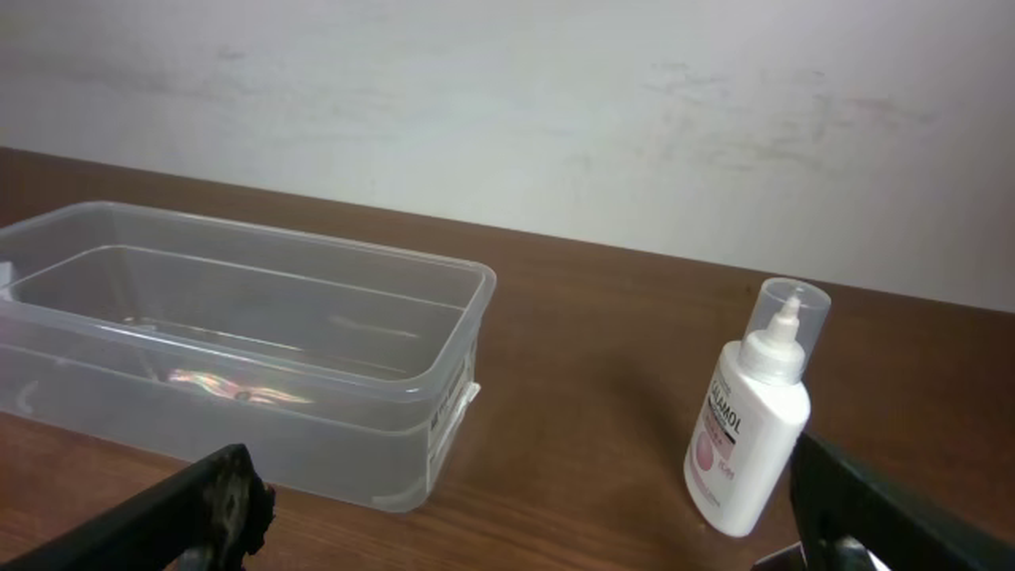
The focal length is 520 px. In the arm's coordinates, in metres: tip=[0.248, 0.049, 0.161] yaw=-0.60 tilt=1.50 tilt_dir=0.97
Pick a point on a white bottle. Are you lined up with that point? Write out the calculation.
White bottle: pixel (755, 411)
Spot straight below the gripper: below the image
Error right in the image ≈ 0.125 m
Error up in the image ≈ 0.117 m
Image right, in the arm's axes = (cos(yaw), sin(yaw)) = (cos(-0.60), sin(-0.60)) = (0.825, -0.565)
Image up, in the arm's axes = (-sin(yaw), cos(yaw)) = (0.565, 0.825)
Move = error right · image right + error up · image up = 0.125 · (0.825, -0.565) + 0.117 · (0.565, 0.825) = (0.169, 0.026) m
Target = tip + move = (0.248, 0.049) + (0.169, 0.026) = (0.417, 0.075) m
Length of the move = √(0.169² + 0.026²) = 0.171 m
Lined up (within 0.02 m)? 0.171 ≥ 0.02, so no
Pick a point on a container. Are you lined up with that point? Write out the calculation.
Container: pixel (262, 370)
Spot straight below the gripper: below the image
Error right in the image ≈ -0.111 m
Error up in the image ≈ 0.129 m
Image right, in the arm's axes = (cos(yaw), sin(yaw)) = (cos(-0.60), sin(-0.60)) = (0.825, -0.565)
Image up, in the arm's axes = (-sin(yaw), cos(yaw)) = (0.565, 0.825)
Move = error right · image right + error up · image up = -0.111 · (0.825, -0.565) + 0.129 · (0.565, 0.825) = (-0.019, 0.169) m
Target = tip + move = (0.248, 0.049) + (-0.019, 0.169) = (0.229, 0.218) m
Length of the move = √((-0.019)² + 0.169²) = 0.170 m
Lined up (within 0.02 m)? 0.170 ≥ 0.02, so no
